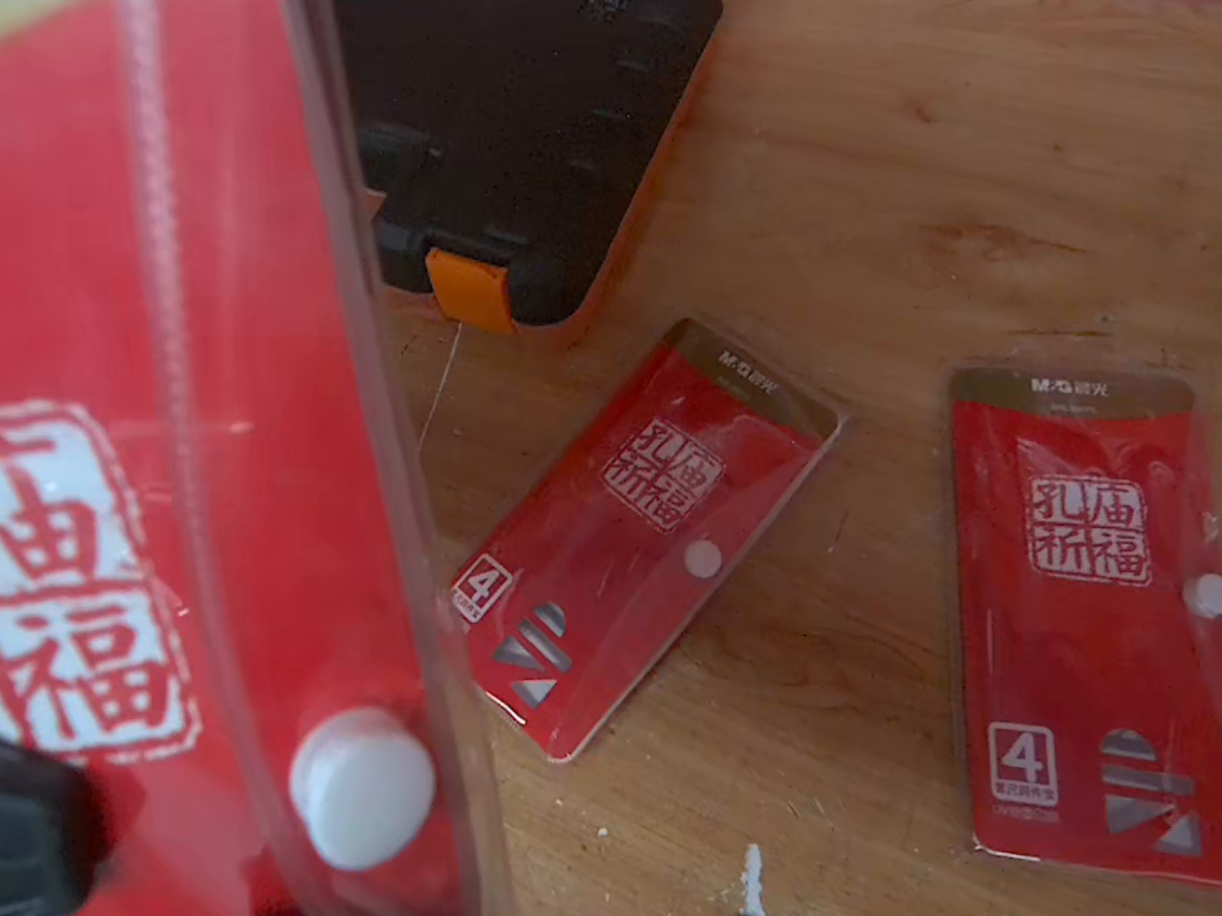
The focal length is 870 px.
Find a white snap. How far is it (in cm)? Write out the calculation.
Location: (363, 789)
Edge pixels: (326, 721), (401, 852)
Size in pixels = √((401 - 326)² + (852 - 721)²) = 151 px
Actual size ≈ 1.5 cm
Distance = focal length · actual size / size in pixels = 870 · 1.5 / 151 = 8.6 cm
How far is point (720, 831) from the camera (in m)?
0.287
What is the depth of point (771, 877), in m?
0.279
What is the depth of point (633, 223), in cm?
38.9
